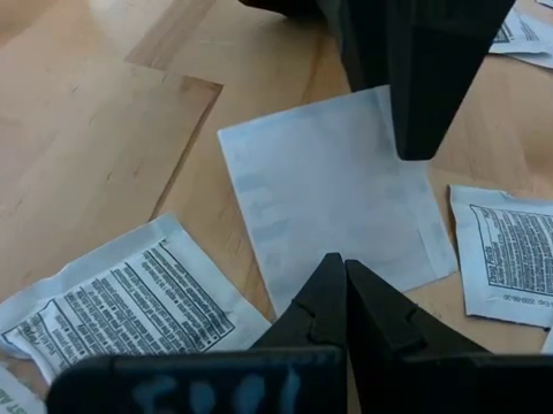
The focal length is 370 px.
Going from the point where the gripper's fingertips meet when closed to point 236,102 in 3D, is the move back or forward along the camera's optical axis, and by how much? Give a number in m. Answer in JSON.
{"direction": "forward", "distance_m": 0.036}

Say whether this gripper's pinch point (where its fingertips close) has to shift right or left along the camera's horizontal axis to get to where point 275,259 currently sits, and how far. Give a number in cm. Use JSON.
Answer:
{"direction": "left", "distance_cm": 2.1}

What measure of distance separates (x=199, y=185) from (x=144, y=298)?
3.9 centimetres

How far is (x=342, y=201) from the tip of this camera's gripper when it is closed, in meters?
0.024

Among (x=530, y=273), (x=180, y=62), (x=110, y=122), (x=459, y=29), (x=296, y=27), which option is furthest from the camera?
(x=296, y=27)

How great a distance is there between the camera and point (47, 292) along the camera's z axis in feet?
0.326

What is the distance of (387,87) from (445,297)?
0.220 feet

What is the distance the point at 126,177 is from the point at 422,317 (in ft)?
0.315

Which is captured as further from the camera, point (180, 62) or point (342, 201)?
point (180, 62)

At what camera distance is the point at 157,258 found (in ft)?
0.350

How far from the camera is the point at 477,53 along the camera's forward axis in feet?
0.307

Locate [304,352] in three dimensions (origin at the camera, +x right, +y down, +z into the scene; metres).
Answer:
(0.003, 0.014, 0.036)

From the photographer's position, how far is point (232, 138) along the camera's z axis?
0.429 ft

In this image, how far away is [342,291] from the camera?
82 mm

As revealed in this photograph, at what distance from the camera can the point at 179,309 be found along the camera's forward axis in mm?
99

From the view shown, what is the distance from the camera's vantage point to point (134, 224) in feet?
0.369

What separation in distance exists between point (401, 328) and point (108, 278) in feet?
0.250

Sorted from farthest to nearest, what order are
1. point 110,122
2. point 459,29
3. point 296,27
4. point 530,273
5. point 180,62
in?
point 296,27 → point 180,62 → point 110,122 → point 530,273 → point 459,29

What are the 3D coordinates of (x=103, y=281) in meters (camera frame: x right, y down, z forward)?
(-0.045, 0.019, 0.102)

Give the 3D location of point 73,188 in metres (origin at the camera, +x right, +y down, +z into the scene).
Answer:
(-0.061, -0.006, 0.118)

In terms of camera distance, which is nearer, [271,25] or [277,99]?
[277,99]

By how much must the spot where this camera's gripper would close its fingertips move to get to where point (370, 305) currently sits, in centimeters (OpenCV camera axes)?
(-0.2, 0.0, -3.3)

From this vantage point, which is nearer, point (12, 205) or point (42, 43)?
point (12, 205)

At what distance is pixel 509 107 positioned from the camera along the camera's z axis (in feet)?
0.510

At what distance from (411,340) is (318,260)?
49 millimetres

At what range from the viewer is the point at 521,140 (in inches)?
5.68

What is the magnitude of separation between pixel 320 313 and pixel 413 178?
75 mm
